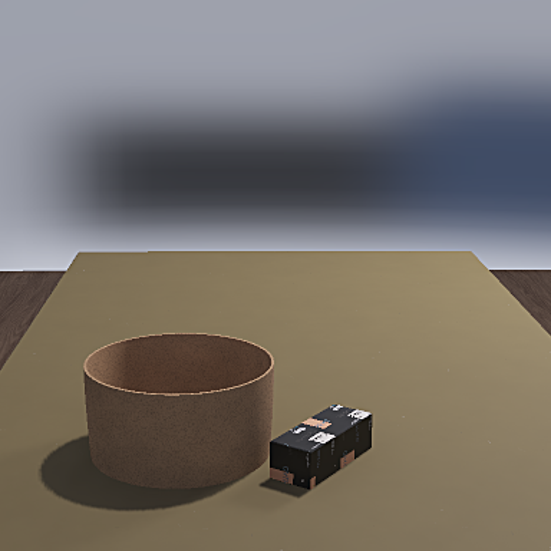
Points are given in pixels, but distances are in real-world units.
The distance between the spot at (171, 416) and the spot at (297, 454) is 12.4 cm.
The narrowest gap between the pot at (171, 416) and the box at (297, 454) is 2.0 cm.
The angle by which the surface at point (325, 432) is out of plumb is 89°.
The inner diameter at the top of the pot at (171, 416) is 18.4 cm.
